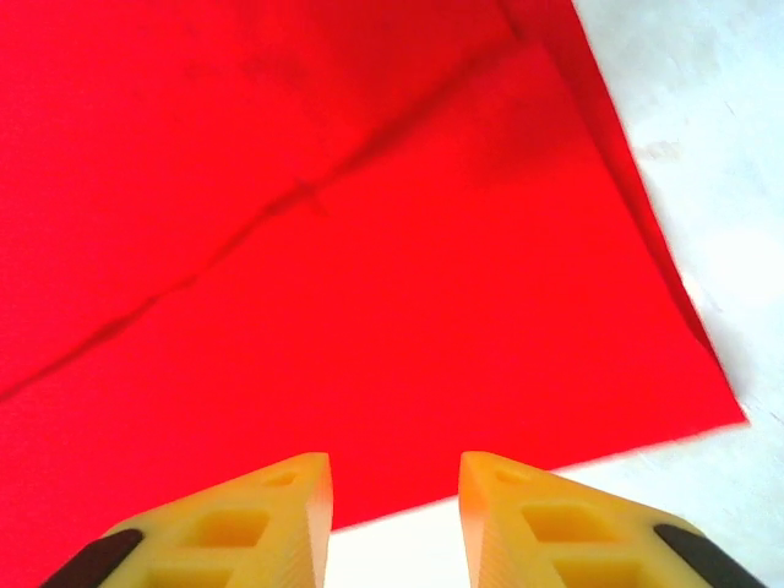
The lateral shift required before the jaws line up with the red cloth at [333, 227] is 1.9 centimetres to the left.
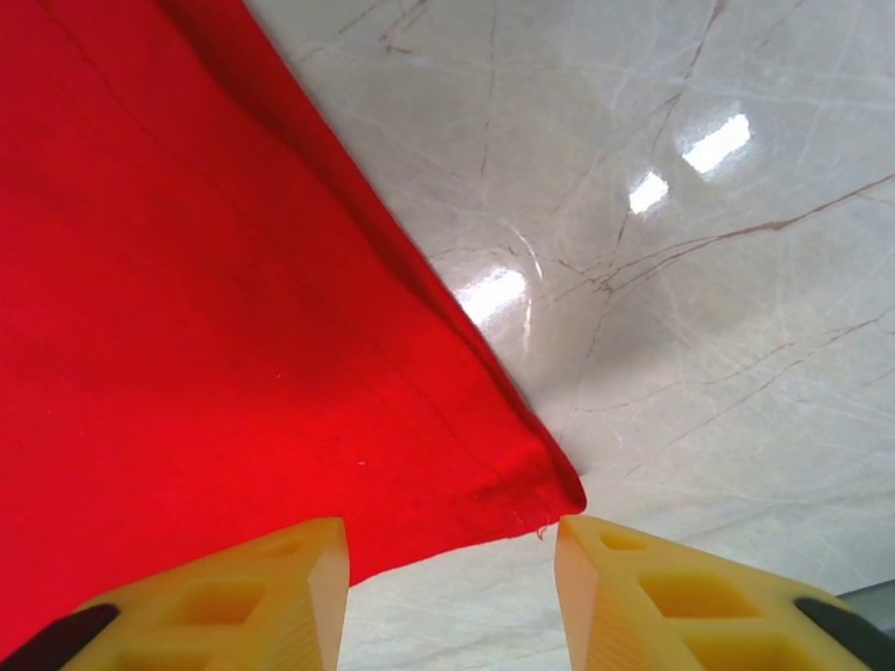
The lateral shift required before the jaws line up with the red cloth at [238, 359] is 4.0 centimetres to the left.
